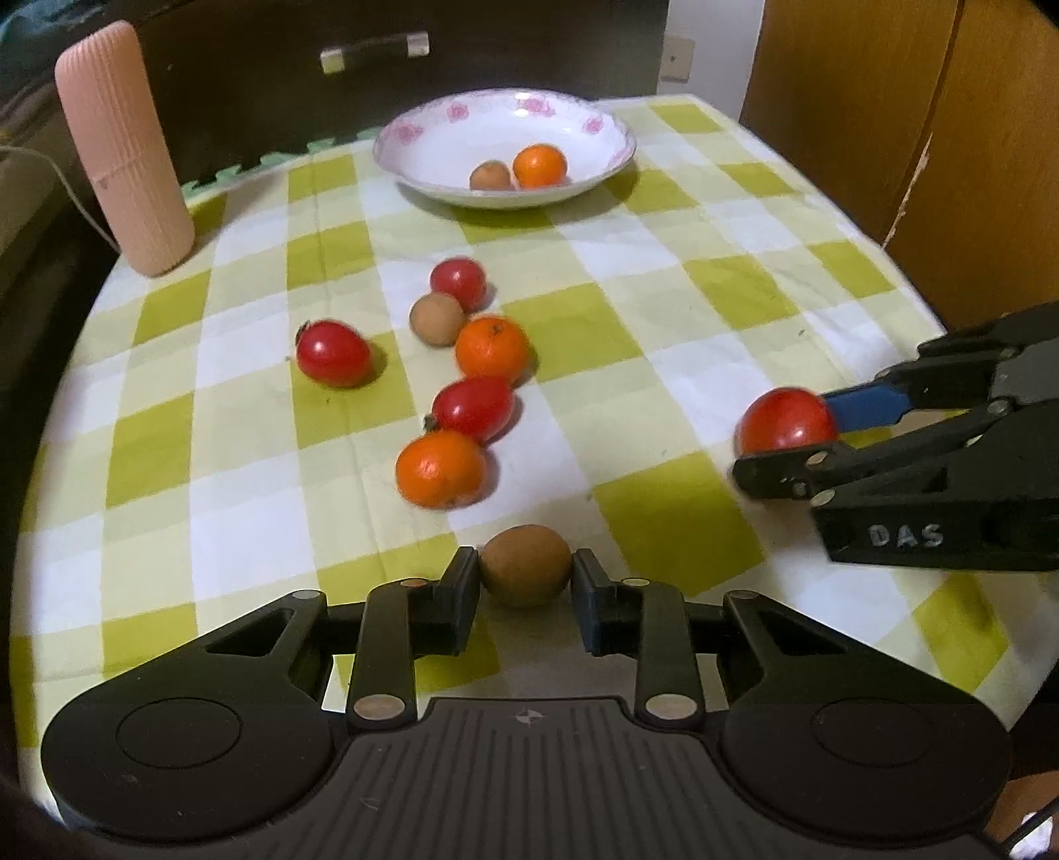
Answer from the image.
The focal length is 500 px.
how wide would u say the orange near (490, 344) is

3 cm

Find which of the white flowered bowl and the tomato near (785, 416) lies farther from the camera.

The white flowered bowl

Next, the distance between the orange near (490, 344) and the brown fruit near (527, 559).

10 cm

